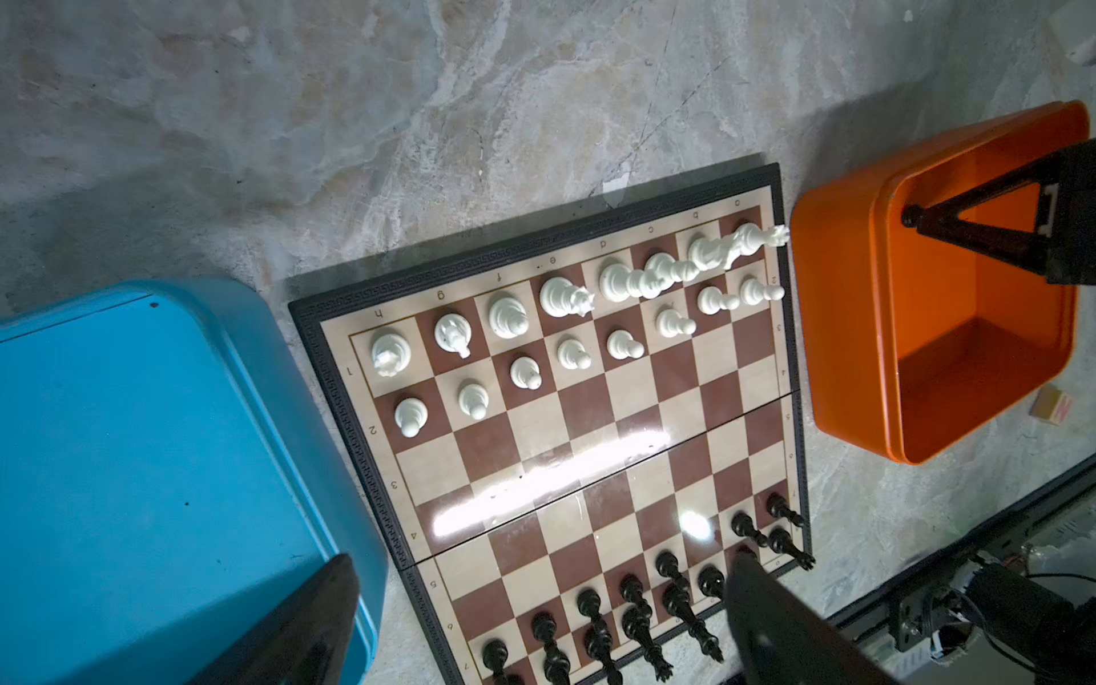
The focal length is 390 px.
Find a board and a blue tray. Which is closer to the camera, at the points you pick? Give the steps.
Board: pixel (607, 467), depth ~ 24.2 cm
Blue tray: pixel (180, 498), depth ~ 19.0 cm
Compare the depths: 19.0 < 24.2
Answer: blue tray
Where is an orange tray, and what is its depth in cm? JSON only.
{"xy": [938, 331], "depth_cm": 32.6}
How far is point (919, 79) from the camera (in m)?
0.276
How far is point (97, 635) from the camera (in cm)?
19.0
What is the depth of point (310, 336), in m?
0.182
